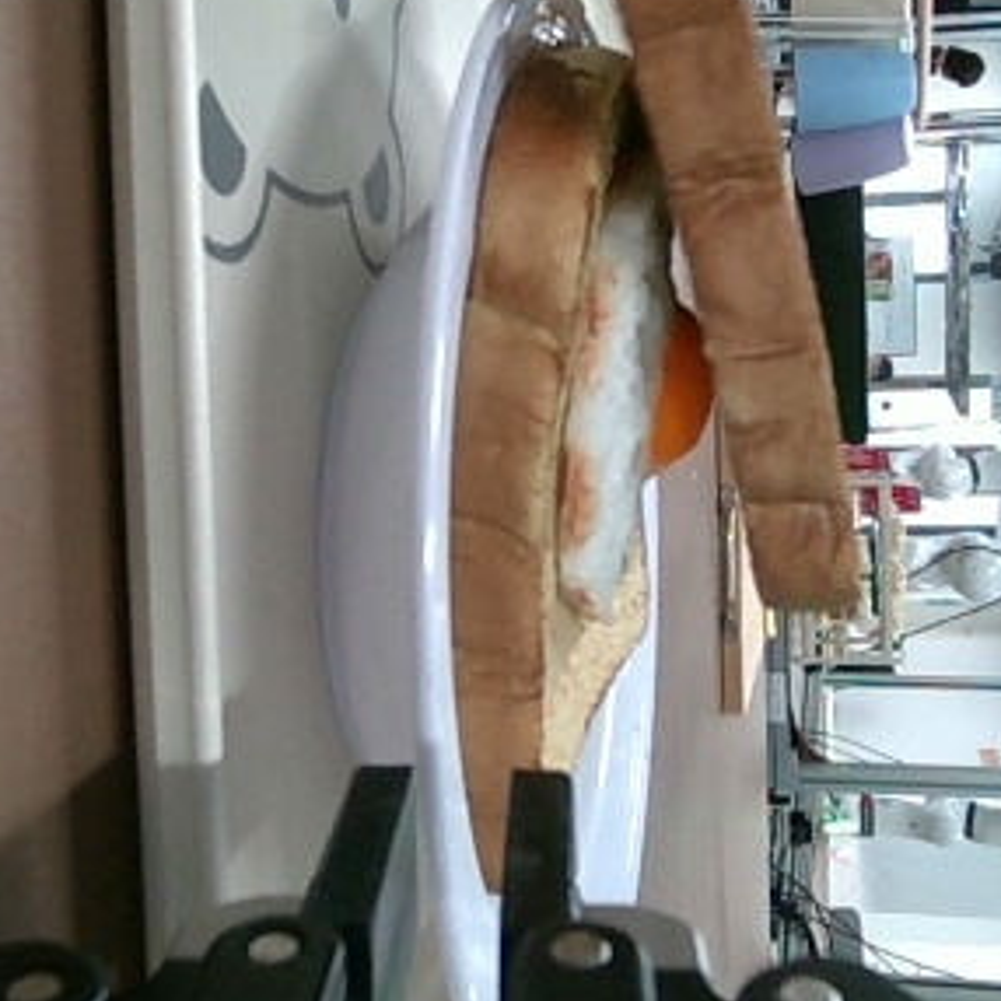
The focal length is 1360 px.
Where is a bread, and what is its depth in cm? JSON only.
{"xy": [705, 89], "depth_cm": 20.1}
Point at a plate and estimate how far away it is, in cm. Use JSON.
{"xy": [383, 474], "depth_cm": 22.1}
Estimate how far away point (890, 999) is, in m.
0.112
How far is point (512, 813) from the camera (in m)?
0.148
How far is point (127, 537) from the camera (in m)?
0.173
